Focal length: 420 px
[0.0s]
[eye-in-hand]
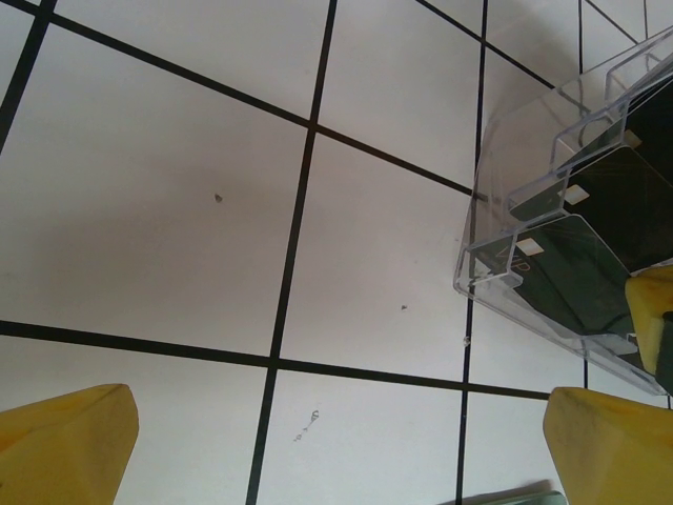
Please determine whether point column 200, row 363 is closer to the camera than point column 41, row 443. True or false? False
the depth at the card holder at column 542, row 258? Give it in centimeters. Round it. 19 cm
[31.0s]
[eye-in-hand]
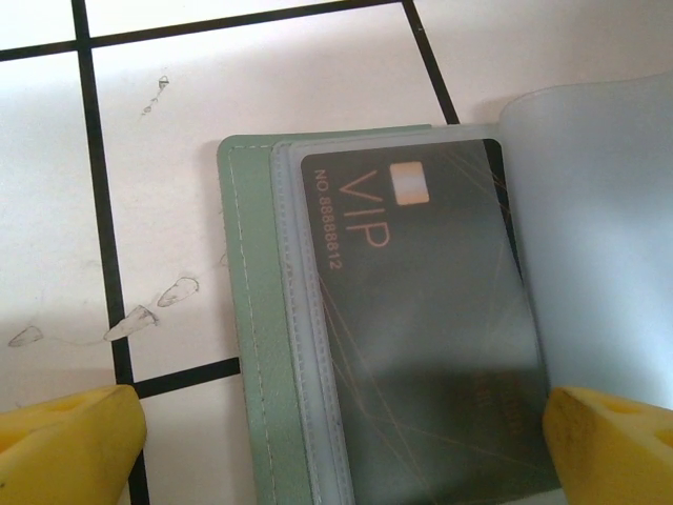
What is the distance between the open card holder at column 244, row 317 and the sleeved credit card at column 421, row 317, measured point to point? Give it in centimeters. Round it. 4 cm
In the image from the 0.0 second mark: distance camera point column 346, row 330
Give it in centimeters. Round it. 17 cm
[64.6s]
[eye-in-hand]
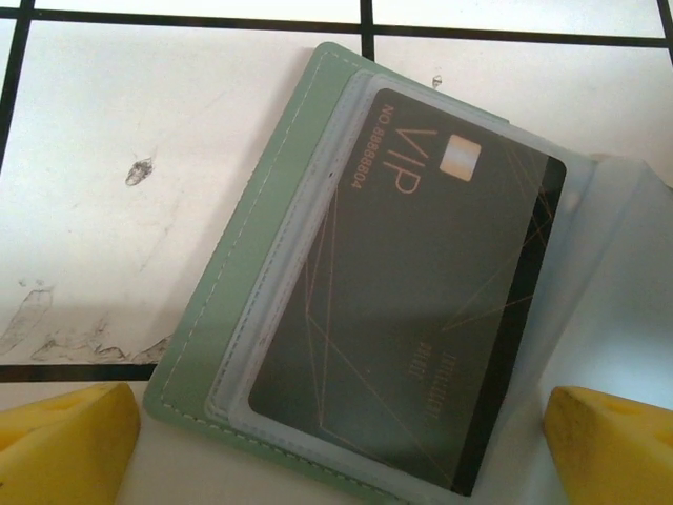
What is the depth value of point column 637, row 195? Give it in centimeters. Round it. 11 cm
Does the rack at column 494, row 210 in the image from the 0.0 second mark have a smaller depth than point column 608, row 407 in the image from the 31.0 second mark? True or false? False
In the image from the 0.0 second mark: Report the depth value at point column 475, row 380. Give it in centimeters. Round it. 20 cm
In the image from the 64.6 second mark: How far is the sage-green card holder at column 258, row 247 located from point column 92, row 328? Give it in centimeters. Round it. 4 cm
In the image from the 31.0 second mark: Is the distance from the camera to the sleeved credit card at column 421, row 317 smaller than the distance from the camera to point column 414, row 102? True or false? True
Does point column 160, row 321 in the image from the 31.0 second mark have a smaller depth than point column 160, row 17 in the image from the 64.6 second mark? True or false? True
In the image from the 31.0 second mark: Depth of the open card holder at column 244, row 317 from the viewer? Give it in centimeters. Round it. 9 cm
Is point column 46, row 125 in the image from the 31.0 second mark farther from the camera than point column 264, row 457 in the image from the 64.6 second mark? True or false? True
